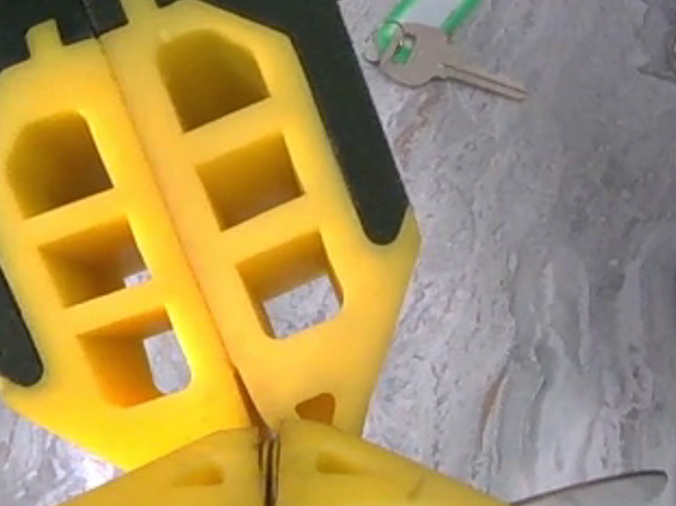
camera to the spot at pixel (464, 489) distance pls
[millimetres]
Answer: Looks like 79mm.
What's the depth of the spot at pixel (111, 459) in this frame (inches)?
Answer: Around 3.8in.
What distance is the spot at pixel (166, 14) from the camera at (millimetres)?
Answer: 91mm, roughly.
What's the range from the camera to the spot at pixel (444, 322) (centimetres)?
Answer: I'd say 27.4cm.
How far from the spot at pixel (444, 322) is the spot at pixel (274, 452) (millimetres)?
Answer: Roughly 193mm in a straight line.
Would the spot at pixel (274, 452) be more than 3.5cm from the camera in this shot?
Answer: Yes
